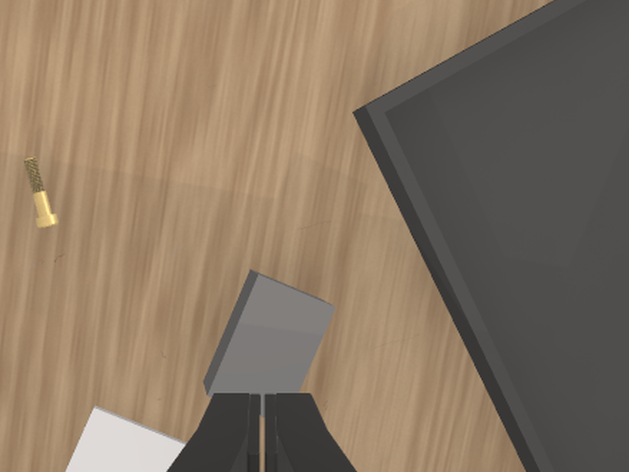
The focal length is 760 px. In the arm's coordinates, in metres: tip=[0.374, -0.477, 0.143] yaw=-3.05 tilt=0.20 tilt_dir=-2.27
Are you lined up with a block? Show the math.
Block: at (268, 340)
Where the gripper would land: (230, 375)
Gap right in the image ~ 0.011 m
Gap up in the image ~ 0.010 m
Image right, in the arm's axes = (cos(yaw), sin(yaw)) = (cos(-3.05), sin(-3.05)) = (-0.996, -0.091)
Image up, in the arm's axes = (-sin(yaw), cos(yaw)) = (0.091, -0.996)
Move = gap right * image right + gap up * image up = 0.011 * (-0.996, -0.091) + 0.010 * (0.091, -0.996) = (-0.010, -0.011) m
Goal = tip + move = (0.374, -0.477) + (-0.010, -0.011) = (0.364, -0.488) m
Length of the move = sqrt((-0.010)**2 + (-0.011)**2) = 0.015 m
Lined up (within 0.02 m)? 0.015 < 0.02, so yes
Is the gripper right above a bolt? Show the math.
Bolt: at (39, 195)
Where the gripper would land: (230, 375)
Gap right in the image ~ -0.055 m
Gap up in the image ~ 0.051 m
Image right, in the arm's axes = (cos(yaw), sin(yaw)) = (cos(-3.05), sin(-3.05)) = (-0.996, -0.091)
Image up, in the arm's axes = (-sin(yaw), cos(yaw)) = (0.091, -0.996)
Move = gap right * image right + gap up * image up = -0.055 * (-0.996, -0.091) + 0.051 * (0.091, -0.996) = (0.059, -0.046) m
Goal = tip + move = (0.374, -0.477) + (0.059, -0.046) = (0.433, -0.523) m
Length of the move = sqrt(0.059**2 + (-0.046)**2) = 0.075 m
Lined up (within 0.02 m)? 0.075 >= 0.02, so no
